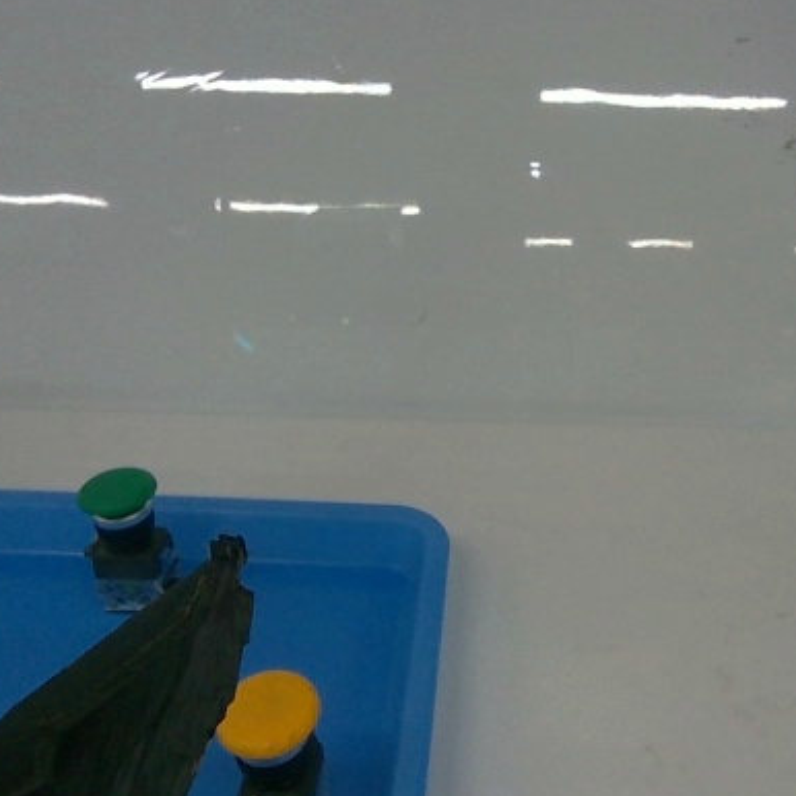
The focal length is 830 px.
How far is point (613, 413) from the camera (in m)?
0.664
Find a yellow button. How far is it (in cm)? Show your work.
Pixel: (275, 708)
Endpoints: (250, 760), (292, 672)
Apparent span = sqrt((292 - 250)^2 + (760 - 672)^2) = 98 px
Real span ≈ 3.5 cm
Depth = focal length * real span / apparent span = 830 * 3.5 / 98 = 29.6 cm
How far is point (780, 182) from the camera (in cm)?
63.4
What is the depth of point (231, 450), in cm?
59.7
